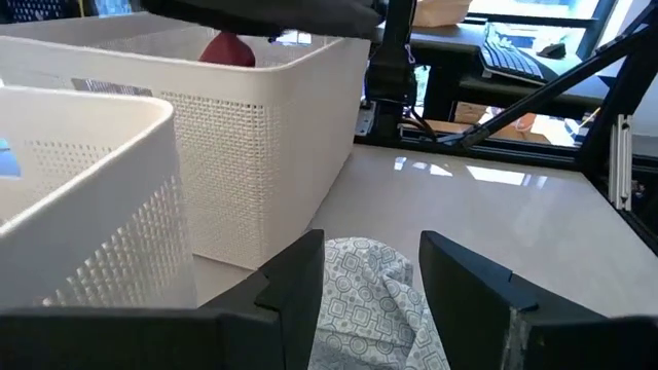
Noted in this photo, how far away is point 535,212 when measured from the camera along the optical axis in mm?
491

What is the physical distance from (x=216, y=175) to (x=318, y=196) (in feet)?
0.59

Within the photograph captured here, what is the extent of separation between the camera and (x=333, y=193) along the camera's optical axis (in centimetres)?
51.3

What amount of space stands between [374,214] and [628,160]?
0.41 m

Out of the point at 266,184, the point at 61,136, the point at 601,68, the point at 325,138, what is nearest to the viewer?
the point at 61,136

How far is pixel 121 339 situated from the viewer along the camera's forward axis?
0.04 meters

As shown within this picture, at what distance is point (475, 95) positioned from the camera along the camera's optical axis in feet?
2.73

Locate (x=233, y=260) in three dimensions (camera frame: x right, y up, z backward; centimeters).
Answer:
(-10.7, -7.8, -36.3)

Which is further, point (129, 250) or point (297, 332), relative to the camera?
point (129, 250)

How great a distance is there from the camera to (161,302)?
0.518ft

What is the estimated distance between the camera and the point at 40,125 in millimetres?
176

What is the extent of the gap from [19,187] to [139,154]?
0.432 ft

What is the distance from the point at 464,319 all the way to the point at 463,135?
60.2cm

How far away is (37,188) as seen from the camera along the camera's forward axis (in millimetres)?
192

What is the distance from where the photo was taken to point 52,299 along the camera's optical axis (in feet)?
0.31

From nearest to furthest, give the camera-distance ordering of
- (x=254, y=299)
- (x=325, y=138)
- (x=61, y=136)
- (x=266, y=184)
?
(x=254, y=299)
(x=61, y=136)
(x=266, y=184)
(x=325, y=138)

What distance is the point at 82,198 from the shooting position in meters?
0.10

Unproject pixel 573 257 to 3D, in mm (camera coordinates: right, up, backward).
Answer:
(303, -86, -414)

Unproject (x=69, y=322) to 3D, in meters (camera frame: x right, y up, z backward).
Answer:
(-0.029, -0.015, -0.036)

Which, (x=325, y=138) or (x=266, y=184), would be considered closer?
(x=266, y=184)

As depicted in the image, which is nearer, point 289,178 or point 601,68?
point 289,178

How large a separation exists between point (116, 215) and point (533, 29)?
363.0 cm

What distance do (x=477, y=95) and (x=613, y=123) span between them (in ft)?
1.10
